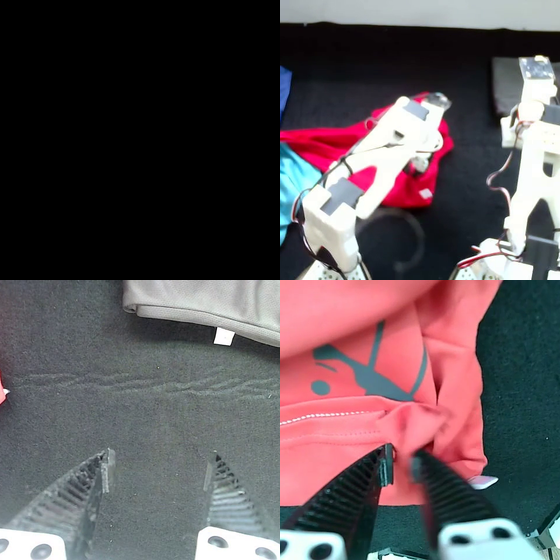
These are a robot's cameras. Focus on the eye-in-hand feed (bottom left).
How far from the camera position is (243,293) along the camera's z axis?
19.0 centimetres

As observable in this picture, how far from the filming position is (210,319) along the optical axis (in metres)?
0.190

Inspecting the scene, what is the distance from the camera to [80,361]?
0.216 m

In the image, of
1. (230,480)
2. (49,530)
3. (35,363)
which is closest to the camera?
(49,530)

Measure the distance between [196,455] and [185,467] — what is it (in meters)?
0.015

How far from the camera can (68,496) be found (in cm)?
9.7

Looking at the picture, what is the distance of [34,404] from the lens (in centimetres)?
21.6

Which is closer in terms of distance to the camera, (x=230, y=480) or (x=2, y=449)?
(x=230, y=480)

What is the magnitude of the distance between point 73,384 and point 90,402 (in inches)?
0.82

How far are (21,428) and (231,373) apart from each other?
18.3 centimetres

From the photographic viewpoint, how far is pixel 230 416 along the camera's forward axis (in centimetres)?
23.7

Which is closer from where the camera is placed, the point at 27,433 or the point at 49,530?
the point at 49,530

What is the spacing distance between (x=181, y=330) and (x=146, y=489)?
0.139m

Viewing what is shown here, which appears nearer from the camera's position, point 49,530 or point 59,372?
point 49,530

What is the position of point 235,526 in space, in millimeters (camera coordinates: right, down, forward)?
(30, 34, 88)

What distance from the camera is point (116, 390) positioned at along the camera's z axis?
8.75 inches

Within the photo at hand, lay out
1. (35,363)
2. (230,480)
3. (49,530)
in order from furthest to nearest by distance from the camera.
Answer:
(35,363) → (230,480) → (49,530)

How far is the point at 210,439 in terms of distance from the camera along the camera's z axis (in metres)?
0.238

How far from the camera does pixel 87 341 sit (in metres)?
0.214

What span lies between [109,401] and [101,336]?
0.054 m

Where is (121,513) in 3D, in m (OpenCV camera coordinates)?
(-0.017, 0.083, 0.237)

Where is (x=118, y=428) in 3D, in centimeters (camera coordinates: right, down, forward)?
(-1.8, 0.7, 22.7)
